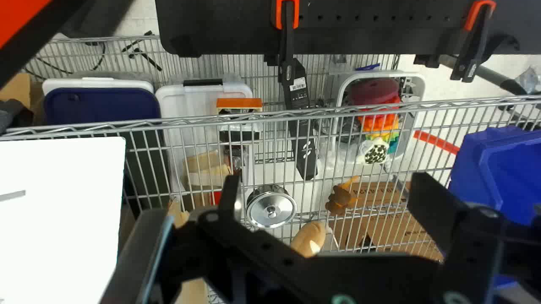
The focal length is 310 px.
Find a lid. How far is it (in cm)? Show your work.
Pixel: (271, 209)
Opposite edges: (247, 210), (296, 210)
Size in pixels = 296 − 247 = 49 px
True size ≈ 9.9 cm
Depth = focal length × true size ÷ size in pixels = 310 × 9.9 ÷ 49 = 62.6 cm
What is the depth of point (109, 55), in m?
1.070
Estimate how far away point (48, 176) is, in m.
0.469
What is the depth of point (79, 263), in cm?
42.7
